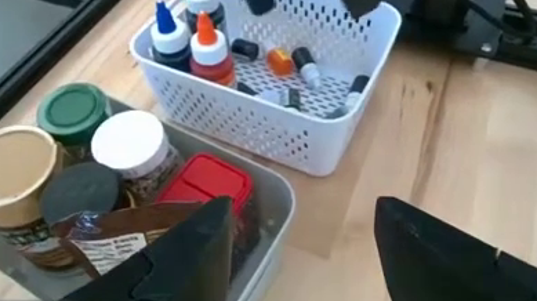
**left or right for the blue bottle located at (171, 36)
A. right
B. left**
B

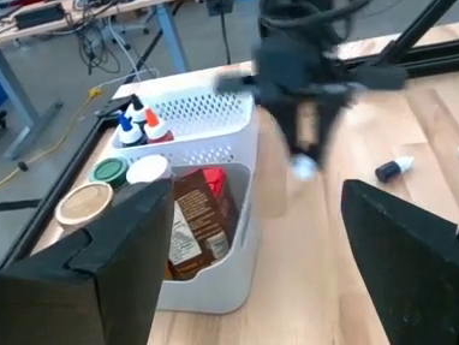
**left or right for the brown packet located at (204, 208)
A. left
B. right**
A

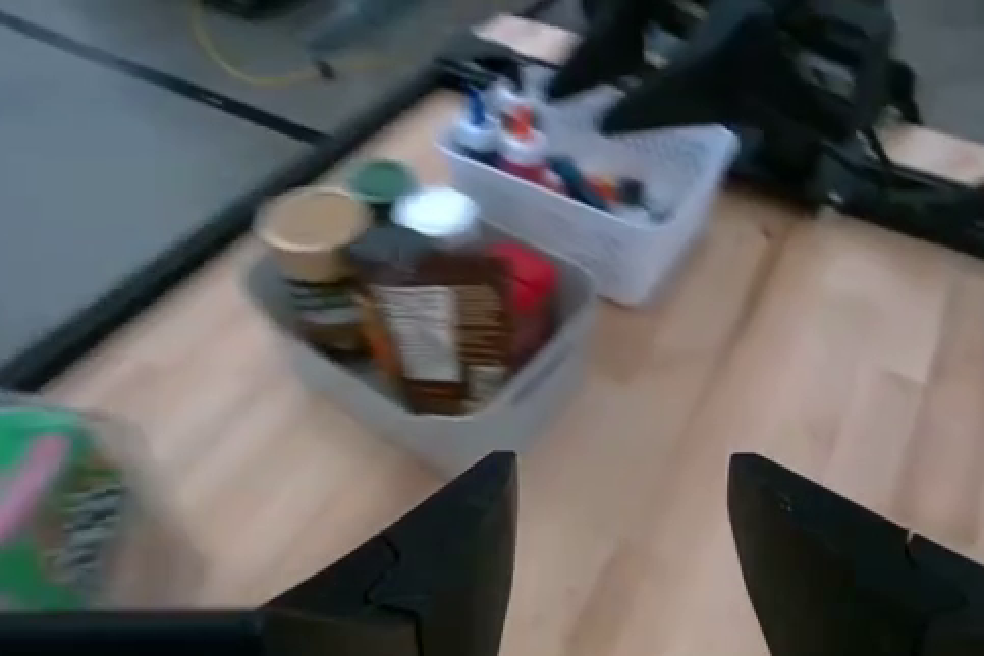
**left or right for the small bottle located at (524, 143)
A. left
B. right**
A

